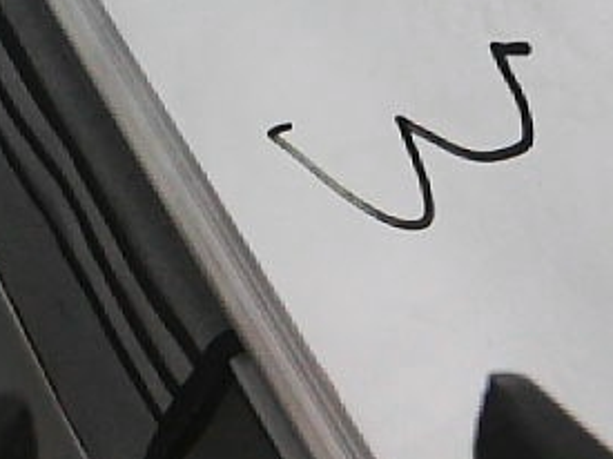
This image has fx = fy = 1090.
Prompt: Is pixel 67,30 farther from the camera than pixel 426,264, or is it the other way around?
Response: Pixel 67,30.

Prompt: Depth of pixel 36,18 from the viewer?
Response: About 532mm.

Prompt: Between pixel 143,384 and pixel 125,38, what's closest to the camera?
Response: Pixel 125,38.

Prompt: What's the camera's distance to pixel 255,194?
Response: About 370mm.

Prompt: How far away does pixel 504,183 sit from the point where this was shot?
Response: About 321mm.

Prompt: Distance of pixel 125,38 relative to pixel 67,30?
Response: About 28mm.

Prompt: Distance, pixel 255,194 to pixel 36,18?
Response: About 220mm.

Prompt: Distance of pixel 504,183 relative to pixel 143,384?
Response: About 295mm.

